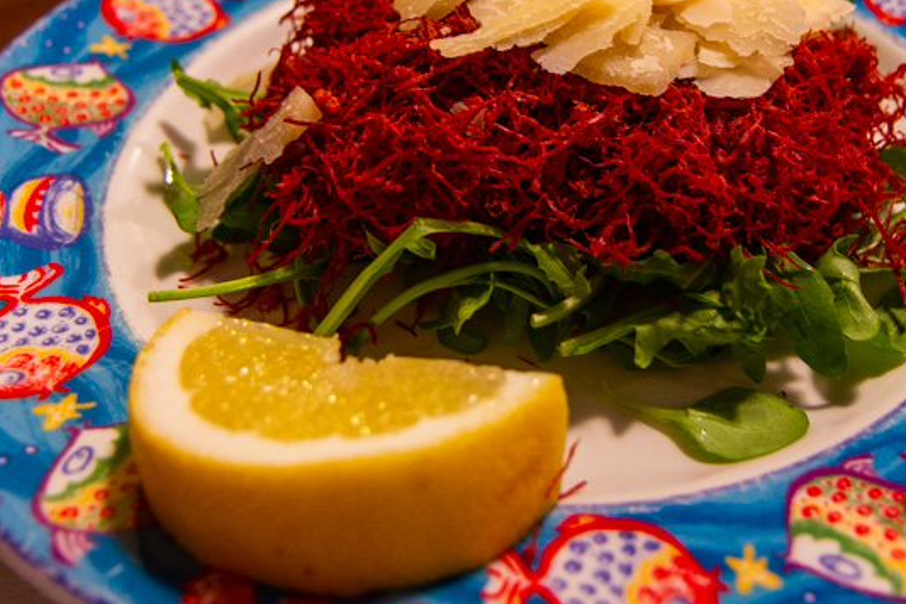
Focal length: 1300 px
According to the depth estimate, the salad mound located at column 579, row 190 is 29 centimeters from the camera.
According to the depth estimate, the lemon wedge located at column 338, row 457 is 21 centimeters from the camera.
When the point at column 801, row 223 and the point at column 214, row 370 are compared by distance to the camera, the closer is the point at column 214, row 370.
